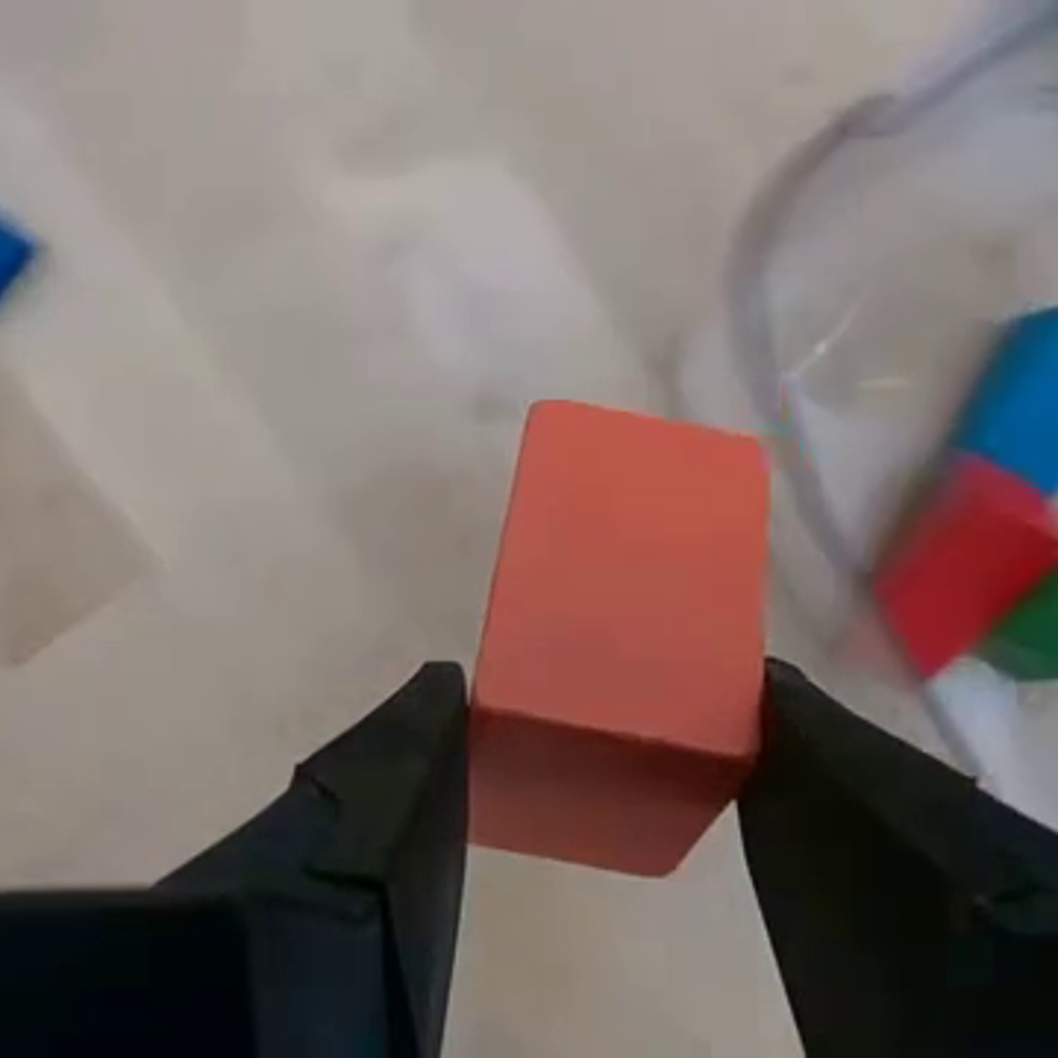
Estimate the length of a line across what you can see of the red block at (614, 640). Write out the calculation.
True size ≈ 2.8 cm
Edge pixels: (487, 617), (762, 667)
Size in the image = sqrt((762 - 487)^2 + (667 - 617)^2) = 280 px
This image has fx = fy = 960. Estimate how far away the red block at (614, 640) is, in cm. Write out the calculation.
Depth = focal length * true size / size in the image = 960 * 2.8 / 280 = 9.6 cm
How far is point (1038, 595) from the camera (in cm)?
24.9
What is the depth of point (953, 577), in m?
0.254
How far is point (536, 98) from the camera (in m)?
0.255
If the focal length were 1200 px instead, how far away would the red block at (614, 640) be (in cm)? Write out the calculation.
Depth = focal length * true size / size in the image = 1200 * 2.8 / 280 = 12.0 cm
